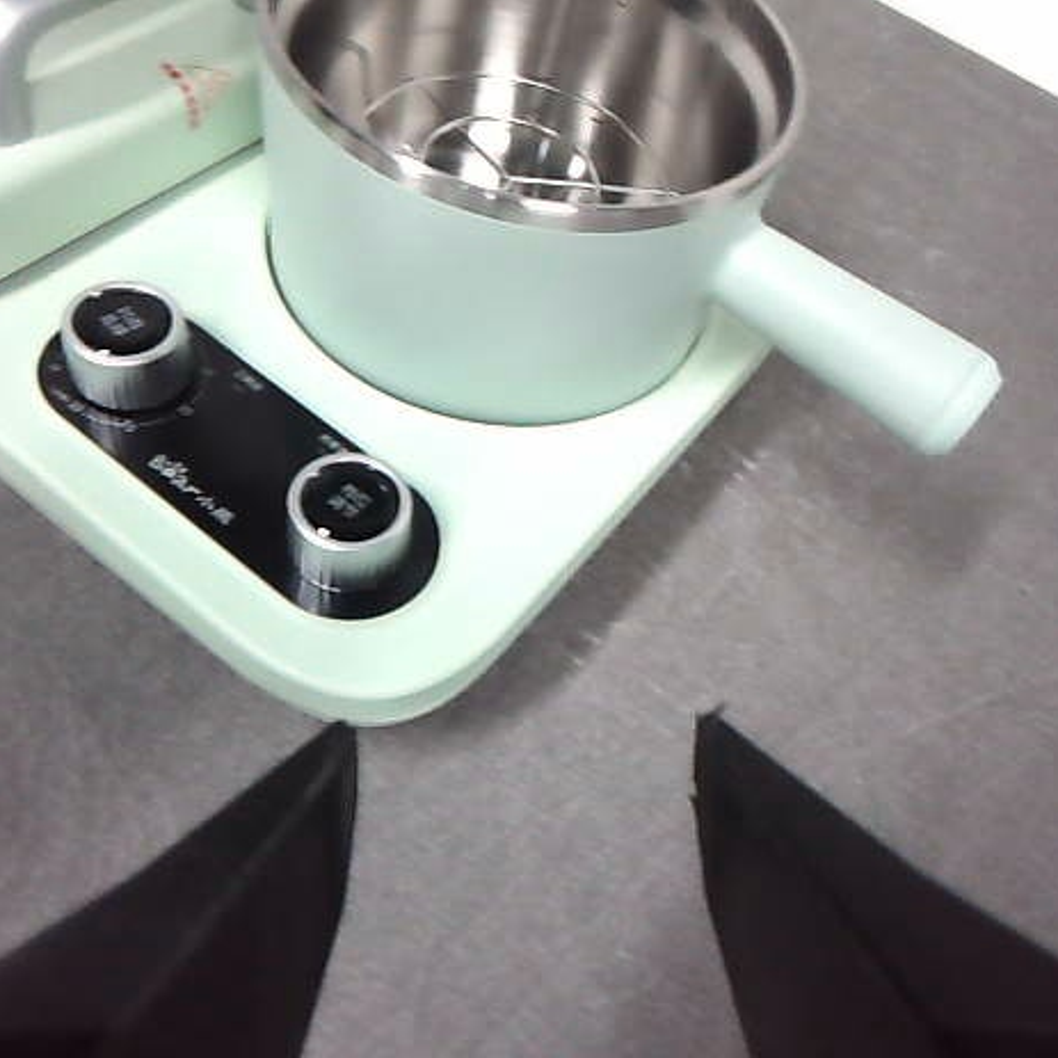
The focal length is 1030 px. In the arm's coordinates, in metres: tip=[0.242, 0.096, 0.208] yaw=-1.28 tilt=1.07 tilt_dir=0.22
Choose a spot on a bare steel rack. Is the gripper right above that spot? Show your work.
Bare steel rack: pixel (501, 147)
Going straight down, the gripper lands: below the image
Error right in the image: about 0.001 m
Error up in the image: about 0.265 m
Image right, in the arm's axes = (cos(yaw), sin(yaw)) = (cos(-1.28), sin(-1.28)) = (0.287, -0.958)
Image up, in the arm's axes = (-sin(yaw), cos(yaw)) = (0.958, 0.287)
Move = error right * image right + error up * image up = 0.001 * (0.287, -0.958) + 0.265 * (0.958, 0.287) = (0.254, 0.075) m
Goal = tip + move = (0.242, 0.096) + (0.254, 0.075) = (0.496, 0.171) m
Distance to move = sqrt(0.254^2 + 0.075^2) = 0.265 m
Lined up (within 0.02 m)? 0.265 >= 0.02, so no
